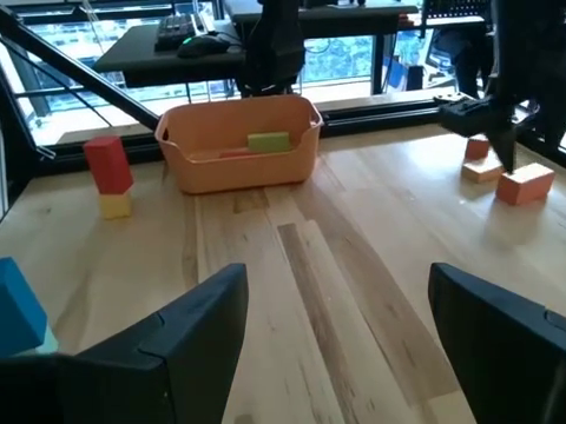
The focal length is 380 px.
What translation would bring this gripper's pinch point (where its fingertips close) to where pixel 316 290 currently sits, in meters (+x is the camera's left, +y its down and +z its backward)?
(-0.013, 0.052, -0.237)

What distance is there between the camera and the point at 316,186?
50.1 cm

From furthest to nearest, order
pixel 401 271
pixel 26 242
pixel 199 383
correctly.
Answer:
pixel 26 242
pixel 401 271
pixel 199 383

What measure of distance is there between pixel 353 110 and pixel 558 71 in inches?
15.38

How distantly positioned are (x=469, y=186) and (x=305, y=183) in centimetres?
21.2

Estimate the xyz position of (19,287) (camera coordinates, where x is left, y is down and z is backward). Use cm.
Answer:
(17.4, 5.0, -26.3)

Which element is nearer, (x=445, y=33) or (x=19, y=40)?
(x=19, y=40)

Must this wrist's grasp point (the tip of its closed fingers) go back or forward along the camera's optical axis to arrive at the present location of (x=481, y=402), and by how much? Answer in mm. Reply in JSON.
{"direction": "back", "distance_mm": 31}

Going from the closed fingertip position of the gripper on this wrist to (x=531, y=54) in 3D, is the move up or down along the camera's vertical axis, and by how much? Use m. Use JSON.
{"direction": "up", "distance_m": 0.161}

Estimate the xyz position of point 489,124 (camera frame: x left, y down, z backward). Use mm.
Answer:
(-198, -84, -354)

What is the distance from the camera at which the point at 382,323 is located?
0.309 metres

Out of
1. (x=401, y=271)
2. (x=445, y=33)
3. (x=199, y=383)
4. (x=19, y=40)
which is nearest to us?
(x=199, y=383)

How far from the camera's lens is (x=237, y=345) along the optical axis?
0.318 feet

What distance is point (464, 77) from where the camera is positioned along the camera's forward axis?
8.072 feet

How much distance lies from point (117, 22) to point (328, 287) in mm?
3086

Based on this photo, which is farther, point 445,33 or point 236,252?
point 445,33

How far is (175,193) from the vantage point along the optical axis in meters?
0.508

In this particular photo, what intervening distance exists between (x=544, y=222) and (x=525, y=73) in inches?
6.63

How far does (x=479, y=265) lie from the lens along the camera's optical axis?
1.171 feet

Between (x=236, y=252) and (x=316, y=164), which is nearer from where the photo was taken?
(x=236, y=252)

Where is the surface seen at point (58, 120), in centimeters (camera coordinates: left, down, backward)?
(189.0, -77.1, -333.3)

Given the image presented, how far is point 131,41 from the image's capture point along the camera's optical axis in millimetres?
1117

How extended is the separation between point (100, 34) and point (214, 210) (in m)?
2.909

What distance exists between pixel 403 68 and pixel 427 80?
207 millimetres

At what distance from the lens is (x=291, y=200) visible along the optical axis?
476 mm

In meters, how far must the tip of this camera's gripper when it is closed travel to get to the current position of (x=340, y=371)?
0.195

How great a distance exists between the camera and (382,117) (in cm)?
64.8
